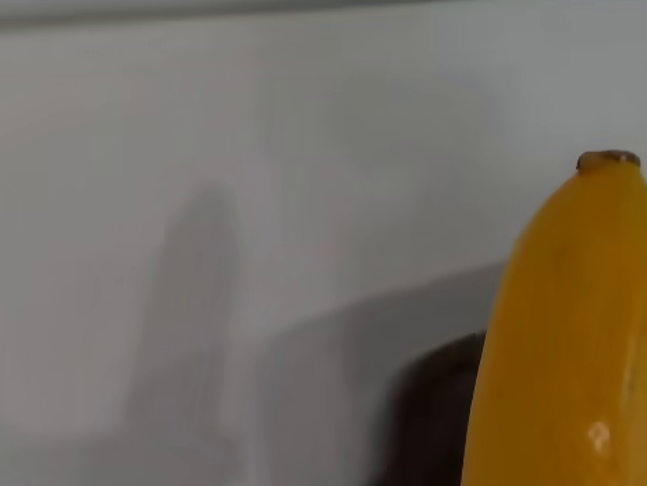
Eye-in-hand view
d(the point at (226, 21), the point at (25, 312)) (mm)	187
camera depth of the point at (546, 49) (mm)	516
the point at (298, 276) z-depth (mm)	397
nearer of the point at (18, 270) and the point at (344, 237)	point at (18, 270)
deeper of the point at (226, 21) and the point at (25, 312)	point at (226, 21)
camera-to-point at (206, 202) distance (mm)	394
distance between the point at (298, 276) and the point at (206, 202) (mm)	55
